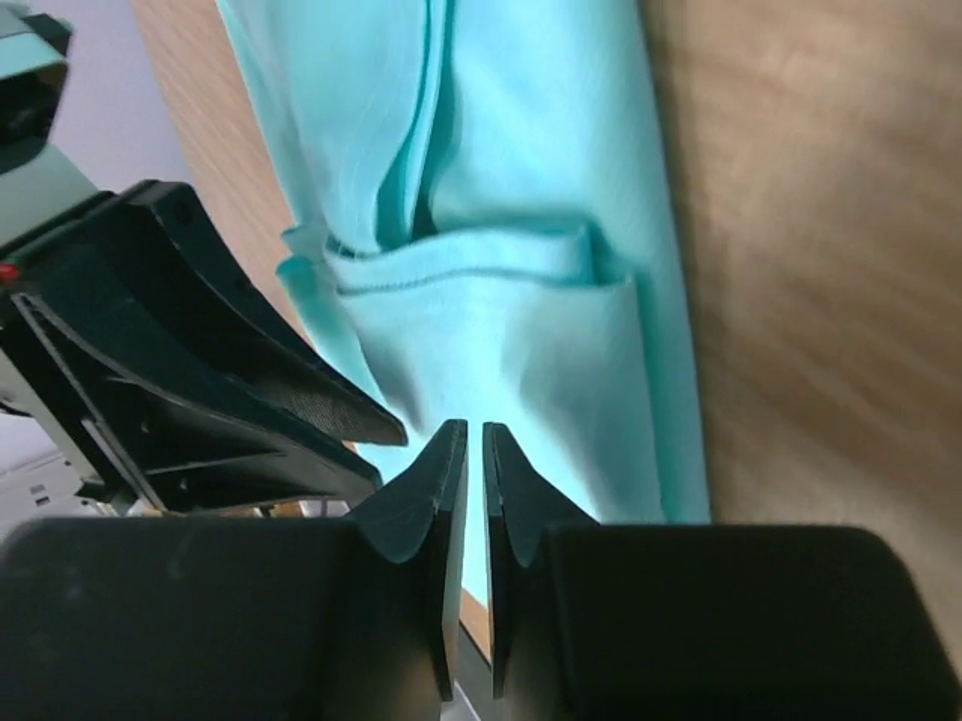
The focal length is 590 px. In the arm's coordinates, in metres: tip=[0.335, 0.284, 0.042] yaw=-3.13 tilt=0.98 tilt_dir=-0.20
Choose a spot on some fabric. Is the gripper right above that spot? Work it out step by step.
Fabric: pixel (483, 271)
Going straight down, the gripper lands at: (533, 400)
Error right in the image ≈ -0.022 m
Error up in the image ≈ 0.029 m
Image right, in the arm's axes = (cos(yaw), sin(yaw)) = (cos(-3.13), sin(-3.13)) = (-1.000, -0.012)
Image up, in the arm's axes = (-sin(yaw), cos(yaw)) = (0.012, -1.000)
Move = error right × image right + error up × image up = -0.022 × (-1.000, -0.012) + 0.029 × (0.012, -1.000) = (0.022, -0.029) m
Goal = tip + move = (0.335, 0.284) + (0.022, -0.029) = (0.357, 0.255) m
Length of the move = √(0.022² + (-0.029)²) = 0.036 m
Lined up (within 0.02 m)? 0.036 ≥ 0.02, so no
